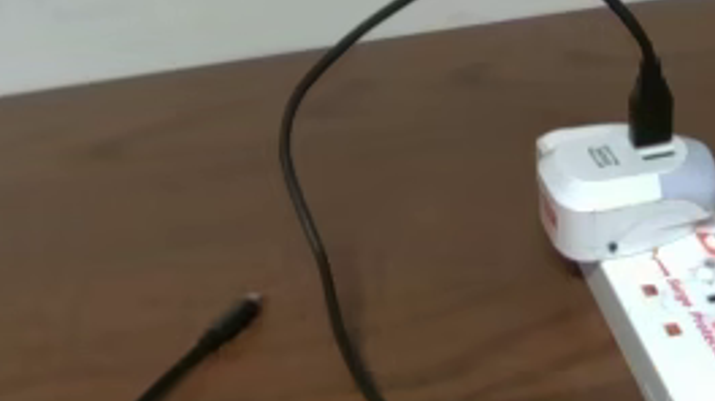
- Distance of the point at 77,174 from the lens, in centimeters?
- That's 52.2 cm.
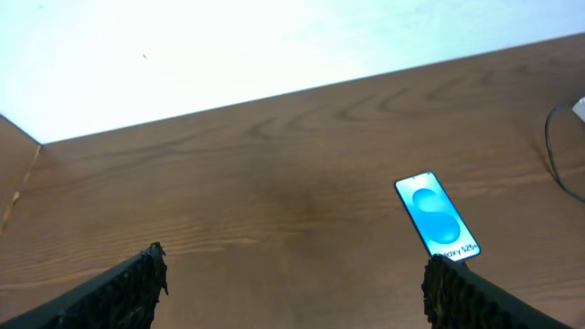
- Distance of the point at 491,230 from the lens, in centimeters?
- That's 47.5 cm.
